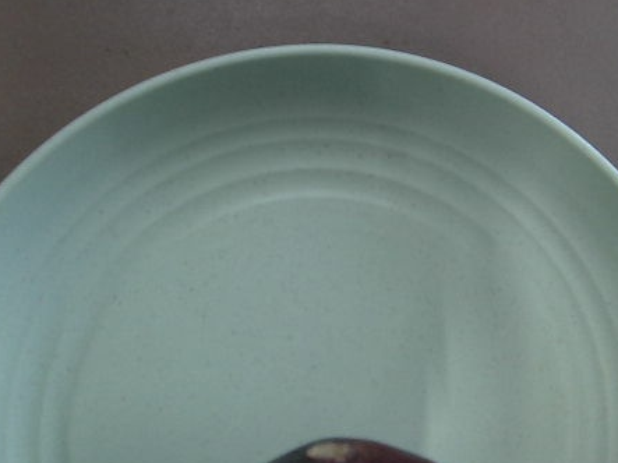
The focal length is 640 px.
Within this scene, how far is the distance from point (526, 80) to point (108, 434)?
0.562 ft

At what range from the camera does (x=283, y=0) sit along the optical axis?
0.663 ft

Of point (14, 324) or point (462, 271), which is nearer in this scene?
point (14, 324)

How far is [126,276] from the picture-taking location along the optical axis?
19.2cm

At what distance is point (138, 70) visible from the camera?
0.20 m

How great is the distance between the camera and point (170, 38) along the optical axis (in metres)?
0.20

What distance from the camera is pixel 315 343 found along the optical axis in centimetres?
19.8

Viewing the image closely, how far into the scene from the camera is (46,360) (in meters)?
0.19

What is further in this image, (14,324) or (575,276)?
(575,276)

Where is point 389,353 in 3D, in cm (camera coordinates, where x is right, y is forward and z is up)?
(2.5, 20.0, -3.7)

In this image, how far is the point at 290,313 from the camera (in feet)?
0.65

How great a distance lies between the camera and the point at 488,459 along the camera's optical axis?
0.664 feet

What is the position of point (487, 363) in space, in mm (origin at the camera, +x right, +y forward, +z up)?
(55, 202, -41)

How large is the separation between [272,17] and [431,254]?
0.09 meters

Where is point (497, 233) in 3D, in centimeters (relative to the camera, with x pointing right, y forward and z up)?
(5.8, 20.1, -0.1)

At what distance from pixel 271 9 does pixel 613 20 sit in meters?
0.11

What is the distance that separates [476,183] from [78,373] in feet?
0.43

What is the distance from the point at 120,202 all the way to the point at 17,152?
4.0 centimetres

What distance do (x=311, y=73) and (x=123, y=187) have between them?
0.06m

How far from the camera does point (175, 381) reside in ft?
0.64
